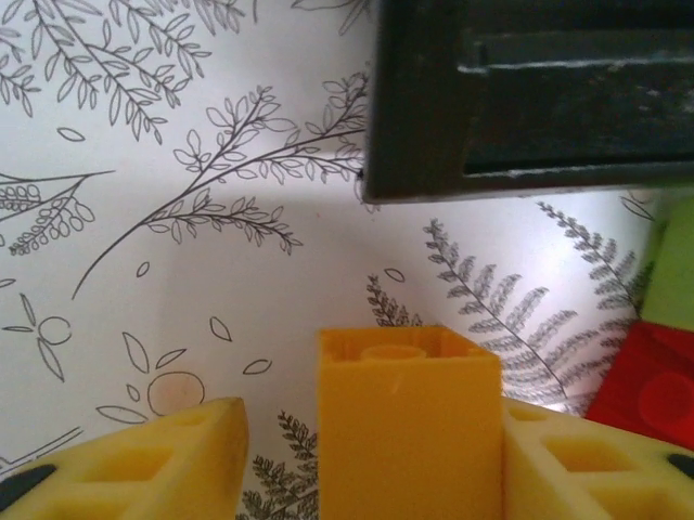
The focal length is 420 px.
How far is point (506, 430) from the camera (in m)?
0.07
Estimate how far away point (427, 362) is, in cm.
7.0
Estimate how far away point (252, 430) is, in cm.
9.9
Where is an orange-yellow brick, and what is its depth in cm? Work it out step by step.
Position in the image: (410, 395)
Edges: (319, 423), (501, 423)
Span in pixels = 501 - 319 = 182 px
Real span: about 3.1 cm
Distance from the camera = focal length * real span / span in pixels = 420 * 3.1 / 182 = 7.2 cm
